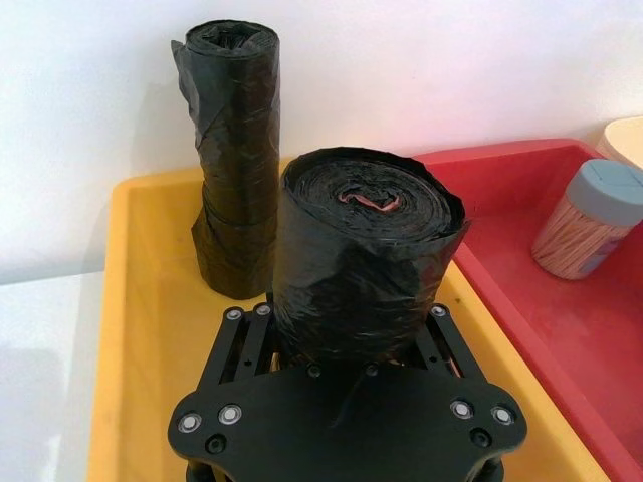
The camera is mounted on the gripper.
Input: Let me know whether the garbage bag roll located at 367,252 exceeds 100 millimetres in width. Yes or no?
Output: No
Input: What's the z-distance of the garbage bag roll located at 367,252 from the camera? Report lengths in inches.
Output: Around 3.7 inches.
